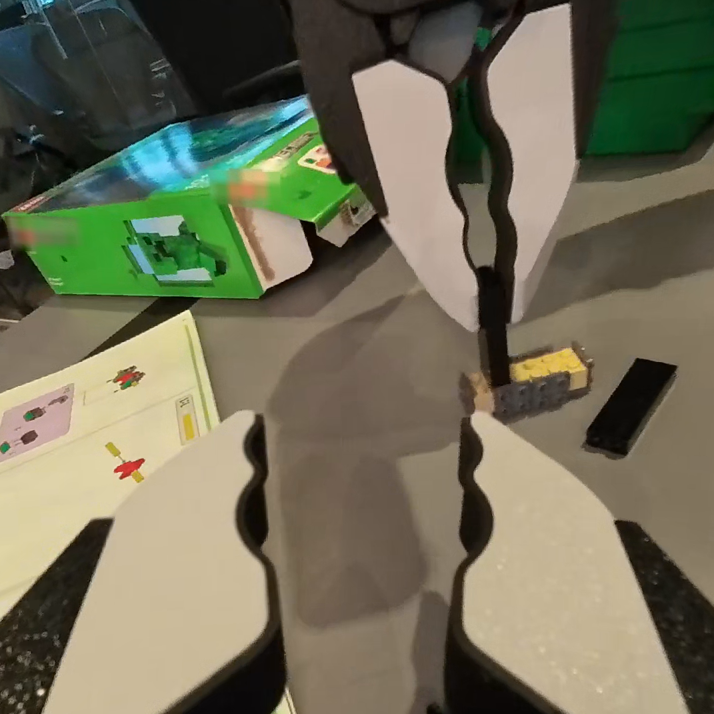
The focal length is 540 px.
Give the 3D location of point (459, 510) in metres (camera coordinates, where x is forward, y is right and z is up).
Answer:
(0.198, 0.039, -0.061)

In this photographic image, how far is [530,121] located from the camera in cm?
18.2

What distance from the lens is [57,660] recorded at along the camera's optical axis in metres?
0.063

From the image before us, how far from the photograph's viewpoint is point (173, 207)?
379 millimetres

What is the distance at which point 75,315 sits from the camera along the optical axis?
0.479m

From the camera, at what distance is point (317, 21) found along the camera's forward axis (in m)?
0.174

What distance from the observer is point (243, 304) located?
0.402 meters

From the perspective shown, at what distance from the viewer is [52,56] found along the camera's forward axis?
361.5cm

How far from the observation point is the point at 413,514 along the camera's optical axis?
0.202m

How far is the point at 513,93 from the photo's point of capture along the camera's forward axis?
0.180 m
